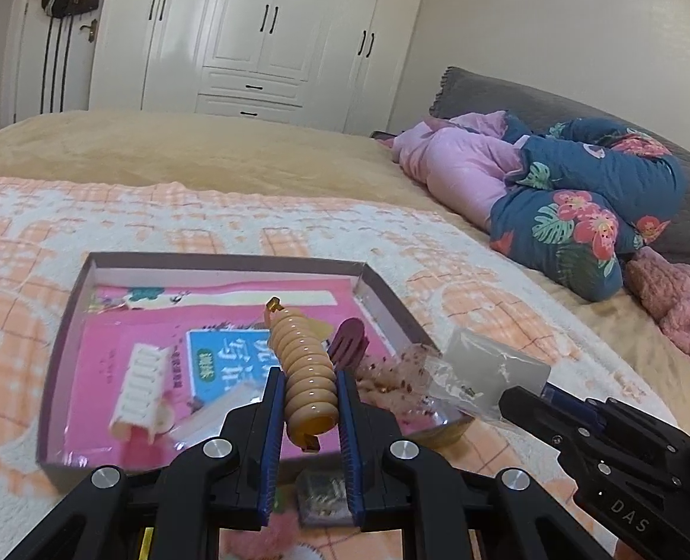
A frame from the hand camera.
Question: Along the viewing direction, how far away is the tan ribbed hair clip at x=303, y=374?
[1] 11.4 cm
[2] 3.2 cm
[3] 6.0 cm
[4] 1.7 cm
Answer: [1] 11.4 cm

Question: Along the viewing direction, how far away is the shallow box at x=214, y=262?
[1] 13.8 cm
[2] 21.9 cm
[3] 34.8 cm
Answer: [3] 34.8 cm

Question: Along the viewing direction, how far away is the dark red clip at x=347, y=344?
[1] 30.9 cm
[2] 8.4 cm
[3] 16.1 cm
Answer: [1] 30.9 cm

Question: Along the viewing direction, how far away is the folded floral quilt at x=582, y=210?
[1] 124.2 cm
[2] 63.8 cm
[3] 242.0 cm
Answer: [2] 63.8 cm

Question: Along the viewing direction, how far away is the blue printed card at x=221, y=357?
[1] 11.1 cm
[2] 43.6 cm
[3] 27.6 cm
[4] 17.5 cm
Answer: [3] 27.6 cm

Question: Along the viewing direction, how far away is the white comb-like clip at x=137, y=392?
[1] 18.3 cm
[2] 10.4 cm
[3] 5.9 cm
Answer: [1] 18.3 cm

